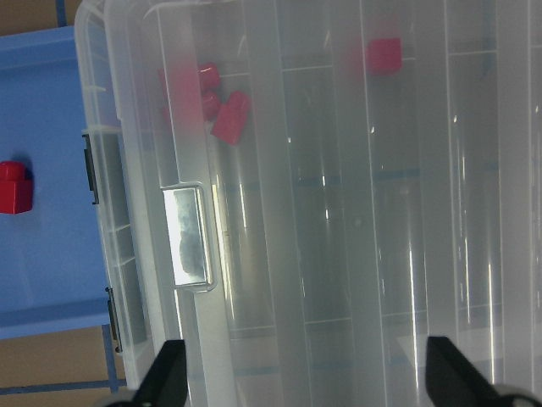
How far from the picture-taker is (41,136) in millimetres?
453

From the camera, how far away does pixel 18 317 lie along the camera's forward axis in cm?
47.2

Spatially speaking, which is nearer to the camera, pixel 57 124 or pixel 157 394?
pixel 157 394

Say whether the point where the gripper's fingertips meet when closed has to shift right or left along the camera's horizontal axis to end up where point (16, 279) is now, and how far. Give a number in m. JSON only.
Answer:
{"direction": "left", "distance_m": 0.324}

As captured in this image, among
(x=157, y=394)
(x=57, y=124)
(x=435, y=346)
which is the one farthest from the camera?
(x=57, y=124)

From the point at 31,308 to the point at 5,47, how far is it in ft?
0.988

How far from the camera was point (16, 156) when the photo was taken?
45.6 cm

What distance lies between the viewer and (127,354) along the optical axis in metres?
0.286

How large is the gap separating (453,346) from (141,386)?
3.96 inches

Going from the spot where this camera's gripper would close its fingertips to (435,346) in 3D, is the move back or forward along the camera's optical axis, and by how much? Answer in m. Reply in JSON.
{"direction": "back", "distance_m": 0.024}

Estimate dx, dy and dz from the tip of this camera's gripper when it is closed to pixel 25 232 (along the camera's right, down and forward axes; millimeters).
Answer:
(-307, -25, 307)

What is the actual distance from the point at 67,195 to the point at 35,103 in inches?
4.30

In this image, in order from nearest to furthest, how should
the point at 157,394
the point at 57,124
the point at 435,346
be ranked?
the point at 157,394
the point at 435,346
the point at 57,124

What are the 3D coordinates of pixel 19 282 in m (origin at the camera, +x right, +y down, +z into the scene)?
(-0.309, 0.094, 0.476)

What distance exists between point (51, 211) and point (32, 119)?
107 millimetres

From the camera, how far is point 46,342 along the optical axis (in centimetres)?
48.6

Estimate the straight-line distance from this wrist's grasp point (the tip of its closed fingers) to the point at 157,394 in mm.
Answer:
67

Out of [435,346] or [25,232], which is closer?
[435,346]

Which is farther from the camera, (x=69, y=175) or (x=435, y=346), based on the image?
(x=69, y=175)

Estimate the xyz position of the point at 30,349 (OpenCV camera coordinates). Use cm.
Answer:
(-30.2, 18.0, 48.7)

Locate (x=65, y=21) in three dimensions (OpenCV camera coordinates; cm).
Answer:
(-23.2, -20.5, 43.7)

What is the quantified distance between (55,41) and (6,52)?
0.187ft

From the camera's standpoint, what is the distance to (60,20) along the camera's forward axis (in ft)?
1.432

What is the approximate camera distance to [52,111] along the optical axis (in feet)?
1.475

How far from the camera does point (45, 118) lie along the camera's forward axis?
0.451 meters

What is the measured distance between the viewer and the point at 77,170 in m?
0.459

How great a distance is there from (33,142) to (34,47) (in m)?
0.104
